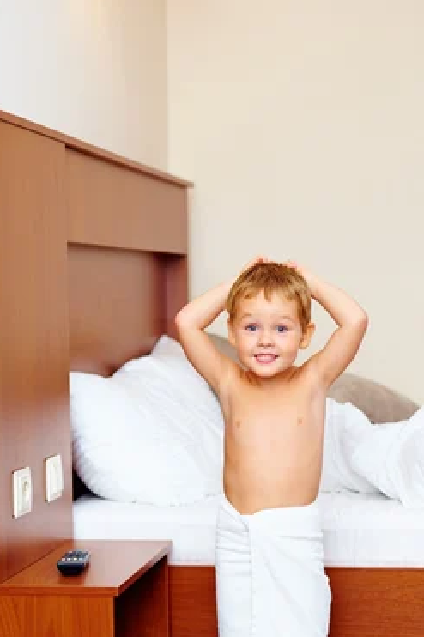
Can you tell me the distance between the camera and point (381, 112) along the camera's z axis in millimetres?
4328

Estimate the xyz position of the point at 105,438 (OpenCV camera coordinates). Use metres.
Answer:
(-0.24, 0.27, 2.86)

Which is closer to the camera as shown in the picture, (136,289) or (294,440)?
(294,440)

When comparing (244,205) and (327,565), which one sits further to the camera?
(244,205)

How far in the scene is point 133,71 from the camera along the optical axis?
13.1 ft

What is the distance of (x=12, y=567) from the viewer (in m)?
2.36

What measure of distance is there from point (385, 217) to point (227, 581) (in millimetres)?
2128

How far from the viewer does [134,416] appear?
295 cm

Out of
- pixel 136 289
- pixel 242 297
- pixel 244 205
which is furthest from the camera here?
pixel 244 205

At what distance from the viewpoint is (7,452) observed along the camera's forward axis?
234cm

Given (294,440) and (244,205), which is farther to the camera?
(244,205)

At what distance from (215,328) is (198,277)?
20 centimetres

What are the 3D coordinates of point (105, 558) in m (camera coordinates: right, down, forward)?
(-0.21, 0.47, 2.51)

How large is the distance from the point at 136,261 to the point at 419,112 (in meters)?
1.20

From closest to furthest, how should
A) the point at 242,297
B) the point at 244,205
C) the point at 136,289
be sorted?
the point at 242,297 → the point at 136,289 → the point at 244,205

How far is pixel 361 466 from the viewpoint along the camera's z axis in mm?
2912

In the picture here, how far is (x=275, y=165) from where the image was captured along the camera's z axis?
439cm

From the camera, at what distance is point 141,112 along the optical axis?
408cm

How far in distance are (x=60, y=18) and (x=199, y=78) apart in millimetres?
1263

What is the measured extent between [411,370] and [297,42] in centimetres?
117

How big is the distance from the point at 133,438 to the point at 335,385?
3.47 ft

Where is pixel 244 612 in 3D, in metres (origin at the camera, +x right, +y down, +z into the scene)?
(0.06, 0.56, 2.43)

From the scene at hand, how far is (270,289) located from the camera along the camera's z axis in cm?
243
